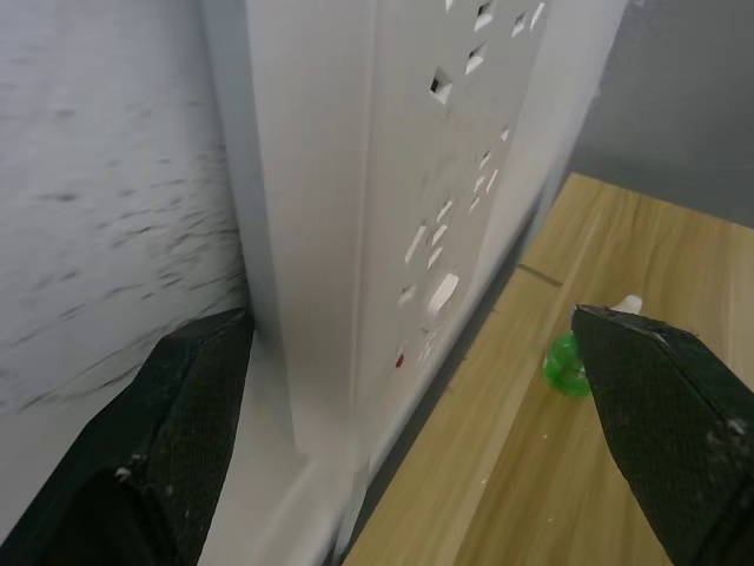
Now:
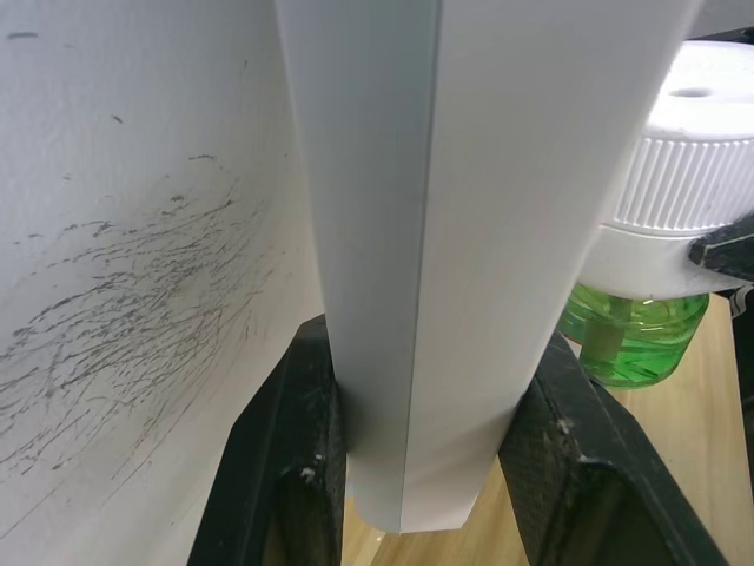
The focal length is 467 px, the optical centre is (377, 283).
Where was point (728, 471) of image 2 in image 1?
out of view
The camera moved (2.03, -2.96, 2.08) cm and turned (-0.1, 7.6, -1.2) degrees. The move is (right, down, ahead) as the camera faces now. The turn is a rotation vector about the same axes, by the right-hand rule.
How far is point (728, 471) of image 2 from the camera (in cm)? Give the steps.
Same point in image 1: out of view, so can't triangulate
Depth by eye ≈ 35.8 cm
